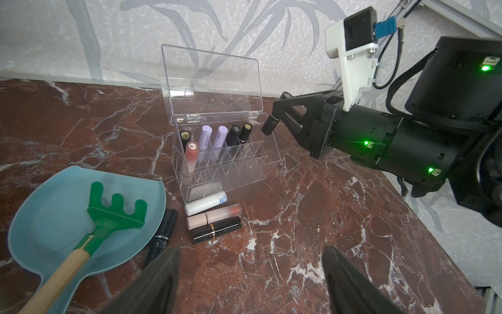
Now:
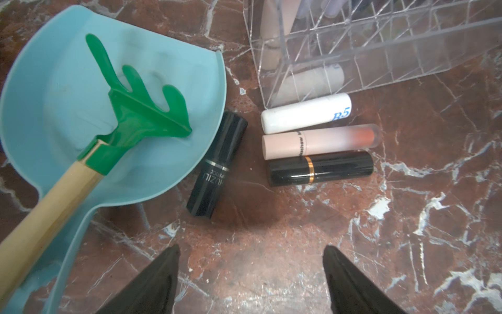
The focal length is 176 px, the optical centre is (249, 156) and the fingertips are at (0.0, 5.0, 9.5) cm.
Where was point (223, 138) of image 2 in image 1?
[166, 222]
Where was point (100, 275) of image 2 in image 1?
out of view
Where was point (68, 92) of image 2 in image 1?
[52, 215]
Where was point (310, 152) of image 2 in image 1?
[211, 221]
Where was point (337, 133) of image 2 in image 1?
[223, 210]
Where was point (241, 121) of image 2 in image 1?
[175, 211]
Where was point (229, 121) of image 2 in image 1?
[169, 212]
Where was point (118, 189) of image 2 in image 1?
[94, 267]
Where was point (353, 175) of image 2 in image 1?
[233, 228]
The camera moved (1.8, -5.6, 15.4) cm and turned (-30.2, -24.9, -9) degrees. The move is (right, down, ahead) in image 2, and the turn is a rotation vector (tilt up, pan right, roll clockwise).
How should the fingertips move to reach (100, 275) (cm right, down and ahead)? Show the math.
Same point in image 1: out of view, so can't triangulate
Depth ~ 13.5 cm
Right of the camera ~ -11.5 cm
Down from the camera ~ 8.6 cm
From the fingertips = (right, down, depth) - fingertips = (-11.5, 8.6, 13.5) - (0.0, 5.0, 9.5) = (-11.5, 3.6, 4.0) cm
If I closed now, would that point be between the fingertips? no
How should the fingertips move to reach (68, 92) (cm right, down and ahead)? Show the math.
Same point in image 1: (52, 215)
Lens distortion: small
Without the rotation = (52, 215) rotated by (30.2, 24.9, 9) degrees = (174, 97)
Parallax in x = 174 - 68 = 106 px
Pixels from centre = 174 - 249 = -75 px
Depth = (focal length * move right - pixels from centre * move ahead) / parallax = (176 * 1.8 - (-75) * 15.4) / 106 = (316.8 - (-1155)) / 106 = 1471.8 / 106 = 13.9 cm
Right of the camera ~ -14.3 cm
Down from the camera ~ -4.7 cm
From the fingertips = (right, down, depth) - fingertips = (-14.3, -4.7, 13.9) - (0.0, 5.0, 9.5) = (-14.3, -9.7, 4.4) cm
If I closed now, would that point be between the fingertips? no
